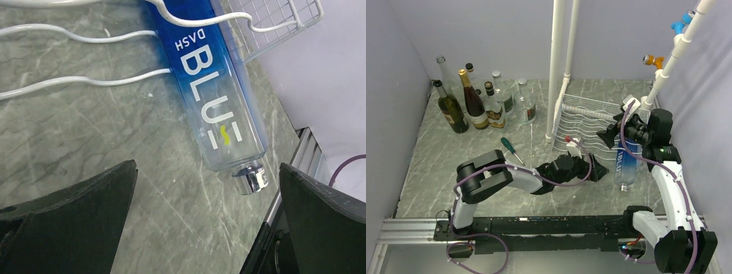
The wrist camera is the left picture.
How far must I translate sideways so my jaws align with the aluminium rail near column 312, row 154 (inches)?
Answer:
right 7.9
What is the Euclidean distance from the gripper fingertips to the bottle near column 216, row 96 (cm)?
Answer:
9.5
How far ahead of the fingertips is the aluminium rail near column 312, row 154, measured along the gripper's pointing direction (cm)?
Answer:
21.7
